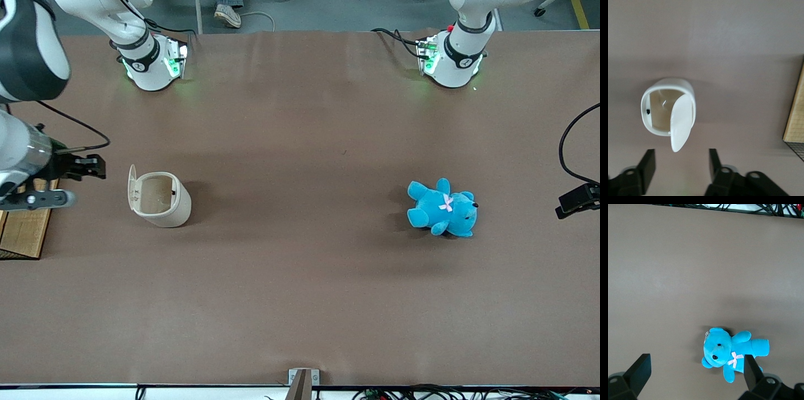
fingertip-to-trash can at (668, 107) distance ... 34 cm
